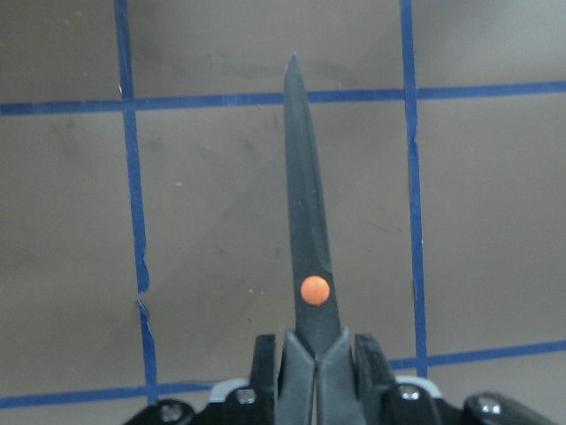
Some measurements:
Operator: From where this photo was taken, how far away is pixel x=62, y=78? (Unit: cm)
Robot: Somewhere near 33.2 cm.
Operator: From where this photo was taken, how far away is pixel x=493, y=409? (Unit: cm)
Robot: Somewhere near 10.2 cm.
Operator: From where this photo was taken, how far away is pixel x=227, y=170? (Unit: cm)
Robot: Somewhere near 34.8 cm.
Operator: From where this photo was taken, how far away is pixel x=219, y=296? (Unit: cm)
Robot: Somewhere near 35.3 cm.
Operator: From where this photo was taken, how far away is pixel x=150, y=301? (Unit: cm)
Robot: Somewhere near 34.8 cm.
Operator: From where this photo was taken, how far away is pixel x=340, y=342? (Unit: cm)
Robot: Somewhere near 14.3 cm.
